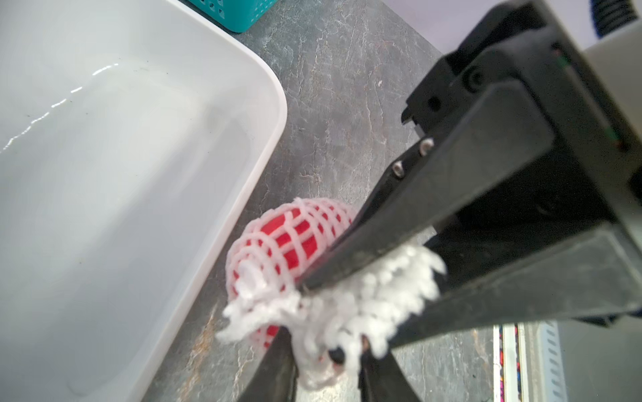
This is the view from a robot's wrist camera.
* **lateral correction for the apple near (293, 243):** Left 1.1 cm
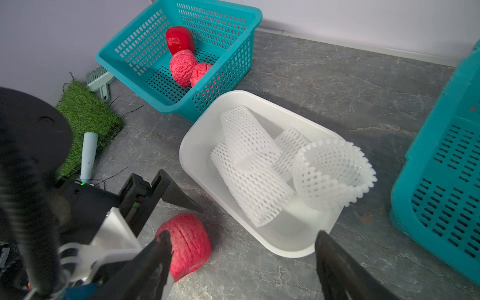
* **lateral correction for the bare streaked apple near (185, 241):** Left 7.5 cm
